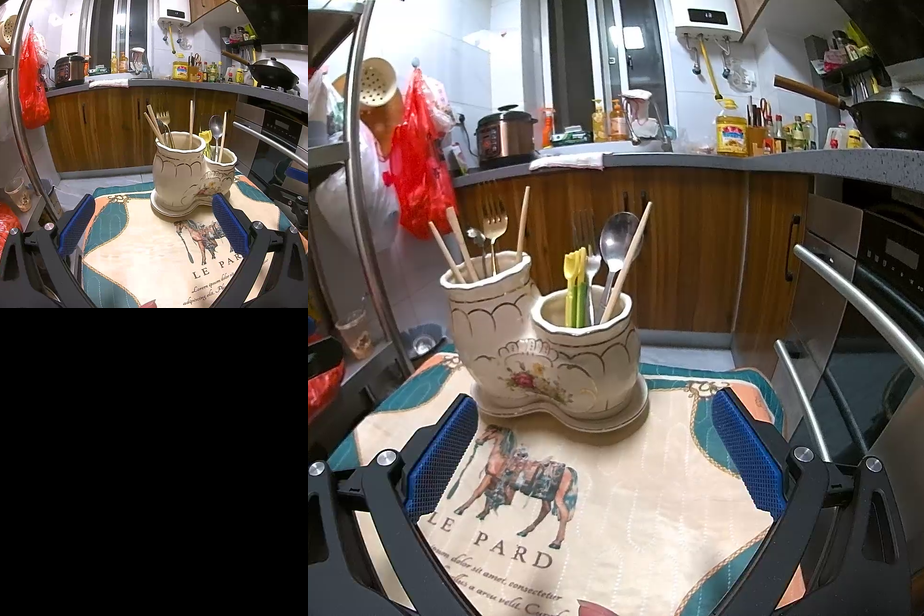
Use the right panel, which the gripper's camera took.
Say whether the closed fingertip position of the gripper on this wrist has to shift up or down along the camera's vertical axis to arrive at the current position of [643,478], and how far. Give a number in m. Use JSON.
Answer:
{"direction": "down", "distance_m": 0.101}

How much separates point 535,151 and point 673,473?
1.447m

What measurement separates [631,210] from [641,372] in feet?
2.636

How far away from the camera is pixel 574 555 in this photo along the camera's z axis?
14.8 cm

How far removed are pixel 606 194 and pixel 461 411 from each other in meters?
1.015

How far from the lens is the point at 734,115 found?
3.667 feet

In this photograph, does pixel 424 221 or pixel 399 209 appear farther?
pixel 424 221

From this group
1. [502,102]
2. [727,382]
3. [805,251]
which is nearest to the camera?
[727,382]

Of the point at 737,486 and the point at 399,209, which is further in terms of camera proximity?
the point at 399,209

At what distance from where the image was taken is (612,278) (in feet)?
0.861

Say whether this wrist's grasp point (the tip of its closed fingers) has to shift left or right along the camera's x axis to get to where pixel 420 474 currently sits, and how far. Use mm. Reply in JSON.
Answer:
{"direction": "left", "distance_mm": 46}

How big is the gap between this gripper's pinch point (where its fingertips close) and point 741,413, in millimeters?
64

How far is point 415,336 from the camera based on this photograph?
88.8cm

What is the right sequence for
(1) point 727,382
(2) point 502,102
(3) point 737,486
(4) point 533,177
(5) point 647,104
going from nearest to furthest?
(3) point 737,486
(1) point 727,382
(4) point 533,177
(5) point 647,104
(2) point 502,102

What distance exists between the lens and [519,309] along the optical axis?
22.6 centimetres

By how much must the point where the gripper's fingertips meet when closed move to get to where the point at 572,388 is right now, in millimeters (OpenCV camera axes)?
(-26, 24, 92)

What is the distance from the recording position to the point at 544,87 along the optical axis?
4.574ft

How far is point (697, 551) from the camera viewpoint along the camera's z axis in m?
0.146

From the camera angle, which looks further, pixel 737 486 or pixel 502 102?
pixel 502 102

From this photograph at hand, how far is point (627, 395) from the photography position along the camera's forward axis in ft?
0.831

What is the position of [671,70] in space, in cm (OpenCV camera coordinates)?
(33.5, -132.2, 121.1)

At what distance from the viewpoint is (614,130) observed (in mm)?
1396

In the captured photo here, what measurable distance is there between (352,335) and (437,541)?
0.493 meters

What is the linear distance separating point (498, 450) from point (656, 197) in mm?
946

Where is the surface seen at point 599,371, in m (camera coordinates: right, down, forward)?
(-0.012, 0.047, 0.215)

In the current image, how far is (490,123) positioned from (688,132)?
95.8cm

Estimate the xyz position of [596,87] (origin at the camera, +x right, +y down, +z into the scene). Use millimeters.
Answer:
(-91, -1306, 1369)
